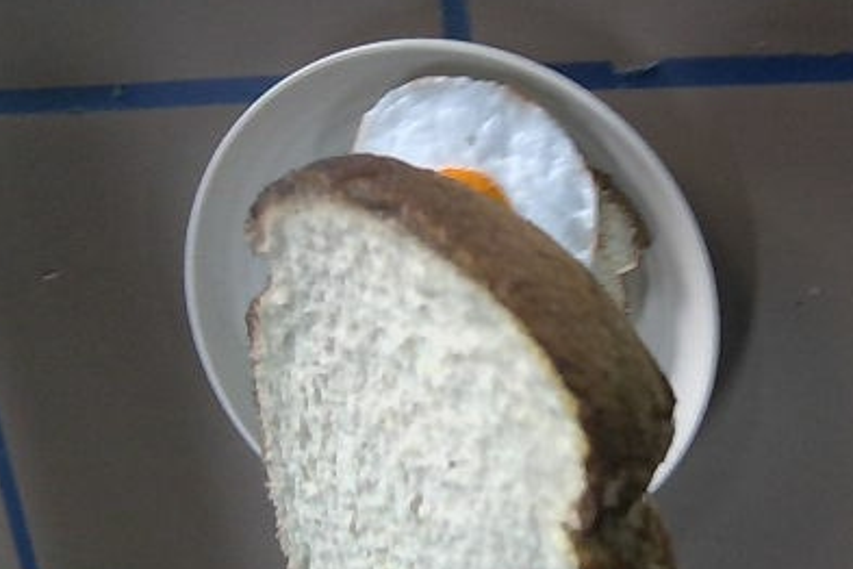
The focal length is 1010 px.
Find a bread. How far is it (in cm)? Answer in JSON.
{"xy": [465, 407], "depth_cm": 15.2}
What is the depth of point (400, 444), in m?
0.169
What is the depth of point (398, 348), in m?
0.161
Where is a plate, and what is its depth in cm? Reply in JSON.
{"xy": [300, 122], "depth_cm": 36.0}
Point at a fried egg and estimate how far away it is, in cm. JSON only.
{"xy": [469, 129], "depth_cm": 33.9}
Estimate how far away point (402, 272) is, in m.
0.155
